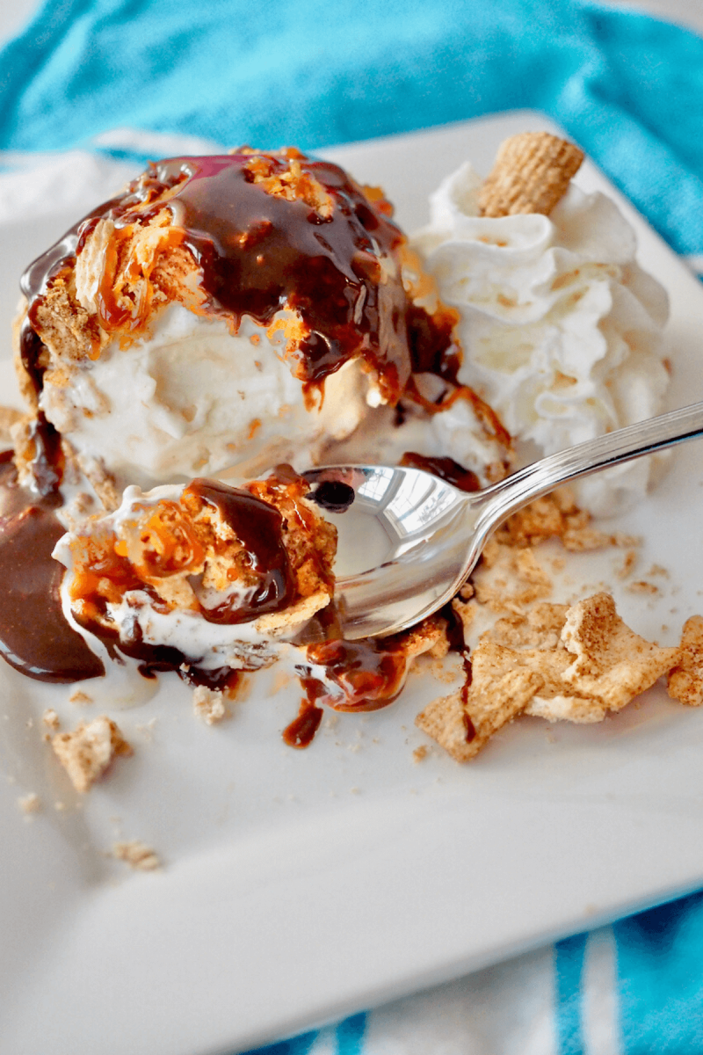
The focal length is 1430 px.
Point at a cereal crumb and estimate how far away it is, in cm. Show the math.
Location: (90, 750)
Edge pixels: (65, 770), (117, 727)
Span in the image = sqrt((117 - 65)^2 + (770 - 727)^2) = 67 px
Actual span: about 1.3 cm
Depth = focal length * actual span / span in the image = 1430 * 1.3 / 67 = 27.7 cm
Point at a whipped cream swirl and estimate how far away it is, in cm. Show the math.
Location: (553, 322)
Edge pixels: (467, 163), (644, 490)
Span in the image = sqrt((644 - 467)^2 + (490 - 163)^2) = 372 px
Actual span: about 8.4 cm
Depth = focal length * actual span / span in the image = 1430 * 8.4 / 372 = 32.3 cm
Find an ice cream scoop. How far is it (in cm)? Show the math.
Location: (217, 322)
Edge pixels: (25, 391), (401, 258)
Span in the image = sqrt((401 - 25)^2 + (391 - 258)^2) = 399 px
Actual span: about 8.3 cm
Depth = focal length * actual span / span in the image = 1430 * 8.3 / 399 = 29.7 cm
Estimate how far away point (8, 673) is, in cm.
29.0
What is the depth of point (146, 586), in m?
0.285
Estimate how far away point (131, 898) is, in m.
0.266
